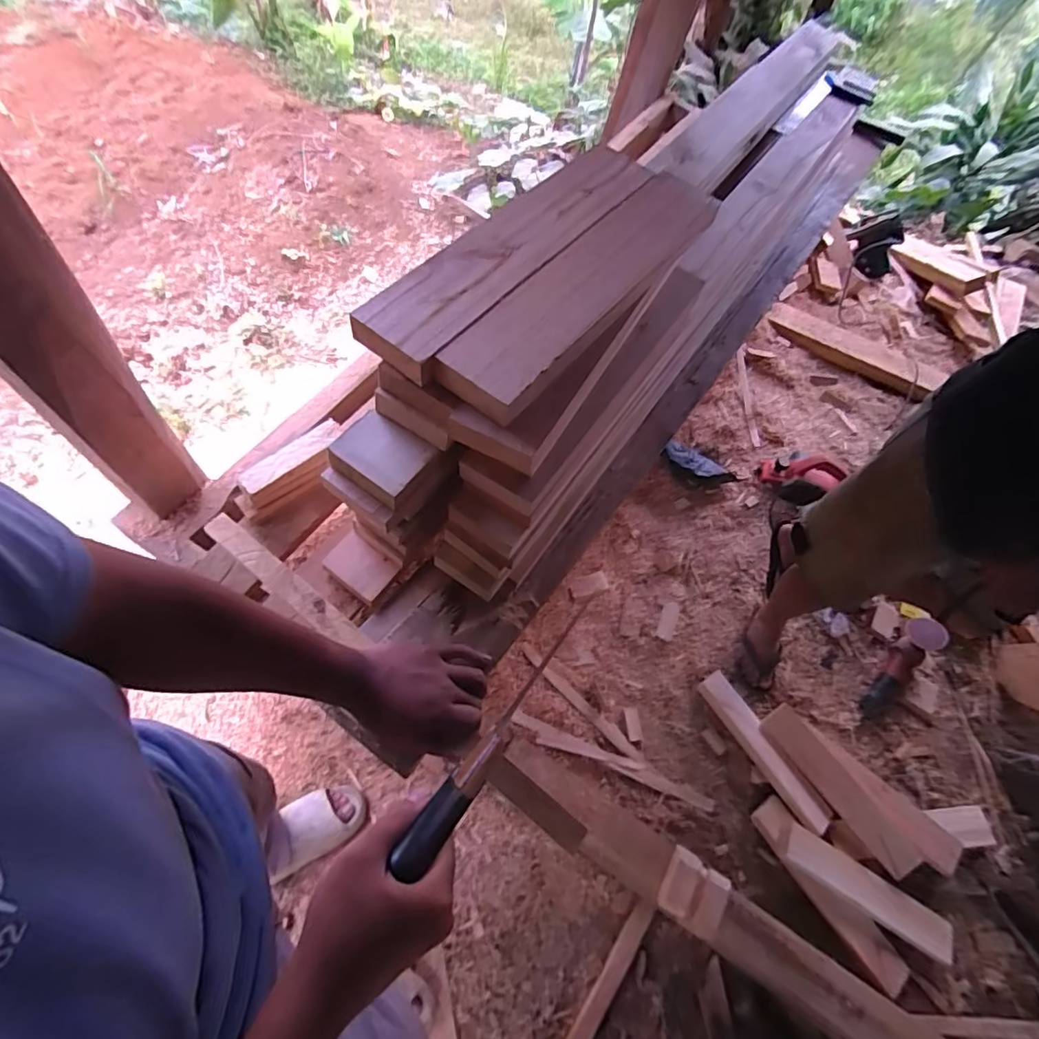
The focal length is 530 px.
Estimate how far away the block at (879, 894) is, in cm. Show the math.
Edge pixels: (788, 839), (953, 949)
Real size ≈ 44.0 cm
Size in pixels = √((953 - 788)² + (949 - 839)²) = 198 px
Distance = focal length × real size / size in pixels = 530 × 44.0 / 198 = 117.8 cm
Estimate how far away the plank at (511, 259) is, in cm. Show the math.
Edge pixels: (379, 356), (606, 147)
Real size ≈ 30.7 cm
Size in pixels = √((606 - 379)² + (356 - 147)²) = 309 px
Distance = focal length × real size / size in pixels = 530 × 30.7 / 309 = 52.7 cm
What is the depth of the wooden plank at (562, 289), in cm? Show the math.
Edge pixels: (464, 401), (688, 184)
Real size ≈ 30.4 cm
Size in pixels = √((688 - 464)² + (401 - 184)²) = 312 px
Distance = focal length × real size / size in pixels = 530 × 30.4 / 312 = 51.6 cm
